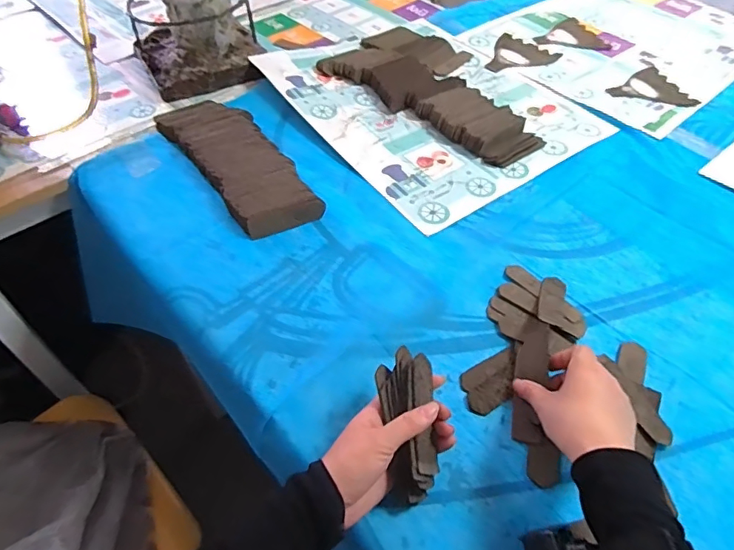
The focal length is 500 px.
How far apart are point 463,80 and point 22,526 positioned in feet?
2.898

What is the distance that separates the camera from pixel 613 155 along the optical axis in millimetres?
692

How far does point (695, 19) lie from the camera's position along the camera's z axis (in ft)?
3.131

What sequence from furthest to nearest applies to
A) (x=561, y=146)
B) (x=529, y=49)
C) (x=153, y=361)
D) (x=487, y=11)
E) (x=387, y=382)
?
1. (x=153, y=361)
2. (x=487, y=11)
3. (x=529, y=49)
4. (x=561, y=146)
5. (x=387, y=382)

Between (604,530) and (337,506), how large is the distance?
183mm

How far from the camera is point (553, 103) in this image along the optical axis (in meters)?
0.785

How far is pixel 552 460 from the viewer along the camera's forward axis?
17.03 inches

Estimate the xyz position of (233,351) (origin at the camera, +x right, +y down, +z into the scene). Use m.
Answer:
(-0.135, 0.077, 0.502)

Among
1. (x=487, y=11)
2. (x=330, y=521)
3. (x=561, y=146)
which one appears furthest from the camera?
(x=487, y=11)

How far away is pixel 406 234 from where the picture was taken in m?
0.604

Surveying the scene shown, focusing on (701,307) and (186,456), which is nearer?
(701,307)

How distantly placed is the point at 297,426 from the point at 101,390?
0.872m

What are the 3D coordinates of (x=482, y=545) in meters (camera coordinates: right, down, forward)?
(0.092, 0.215, 0.394)

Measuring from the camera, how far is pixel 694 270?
1.856 ft

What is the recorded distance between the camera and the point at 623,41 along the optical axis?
91.4cm

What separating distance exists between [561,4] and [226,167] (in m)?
0.797

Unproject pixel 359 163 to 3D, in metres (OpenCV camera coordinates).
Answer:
(-0.010, -0.154, 0.684)

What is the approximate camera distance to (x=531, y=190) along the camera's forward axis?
651 mm

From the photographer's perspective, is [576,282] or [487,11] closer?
[576,282]

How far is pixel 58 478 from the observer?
0.678 m

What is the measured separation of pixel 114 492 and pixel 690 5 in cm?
133.9

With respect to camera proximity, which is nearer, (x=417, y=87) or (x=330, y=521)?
(x=330, y=521)

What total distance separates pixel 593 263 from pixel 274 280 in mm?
370
